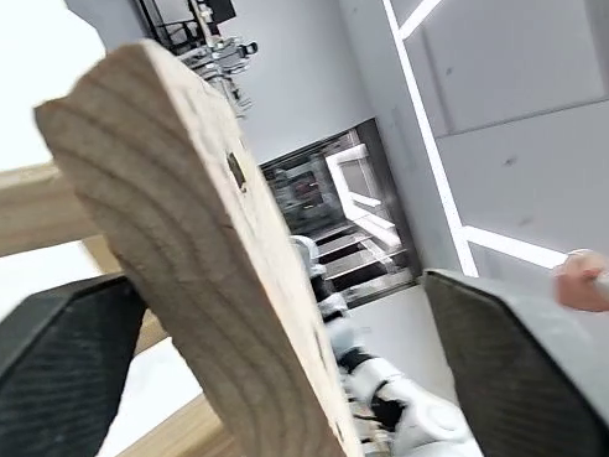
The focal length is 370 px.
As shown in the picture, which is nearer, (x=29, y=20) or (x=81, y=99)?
(x=81, y=99)

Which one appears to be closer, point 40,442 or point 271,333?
point 40,442

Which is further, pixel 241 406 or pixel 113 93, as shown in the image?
pixel 241 406

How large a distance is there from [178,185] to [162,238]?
0.45 inches

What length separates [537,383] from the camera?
5.7 cm

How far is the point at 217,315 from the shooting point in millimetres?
77

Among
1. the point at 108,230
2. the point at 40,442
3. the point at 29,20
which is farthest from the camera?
the point at 29,20

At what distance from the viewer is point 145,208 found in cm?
6.9

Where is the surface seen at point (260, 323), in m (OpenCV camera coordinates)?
(-0.009, 0.020, 0.078)

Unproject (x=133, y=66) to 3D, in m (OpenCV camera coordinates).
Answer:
(-0.028, -0.026, 0.062)

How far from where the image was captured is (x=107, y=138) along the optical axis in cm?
6.5

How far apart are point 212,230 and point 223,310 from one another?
0.018 meters

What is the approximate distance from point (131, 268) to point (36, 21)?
633mm

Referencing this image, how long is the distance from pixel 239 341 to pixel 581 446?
0.193 ft

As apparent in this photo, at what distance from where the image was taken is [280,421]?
90mm

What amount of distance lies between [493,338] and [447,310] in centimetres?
1.8

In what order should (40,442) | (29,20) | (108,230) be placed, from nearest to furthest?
(40,442) → (108,230) → (29,20)

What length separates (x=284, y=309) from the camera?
3.40 inches

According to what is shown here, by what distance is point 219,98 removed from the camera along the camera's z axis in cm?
11.3

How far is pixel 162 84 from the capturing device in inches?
2.47

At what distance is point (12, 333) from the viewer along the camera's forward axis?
0.180 ft

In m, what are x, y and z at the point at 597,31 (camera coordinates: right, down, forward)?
(1.426, -0.957, 1.970)
